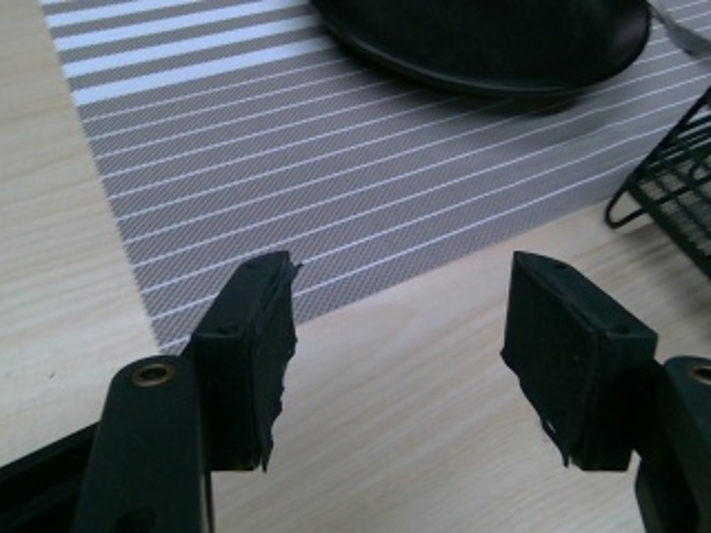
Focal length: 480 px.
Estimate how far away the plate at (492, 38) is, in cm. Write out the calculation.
Physical size ≈ 15.8 cm
Opposite edges: (354, 48), (643, 48)
Size in the image = 643 - 354 = 289 px
Depth = focal length × physical size / size in the image = 480 × 15.8 / 289 = 26.2 cm
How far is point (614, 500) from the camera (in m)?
0.166
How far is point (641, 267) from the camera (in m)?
0.219
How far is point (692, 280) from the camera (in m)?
0.218
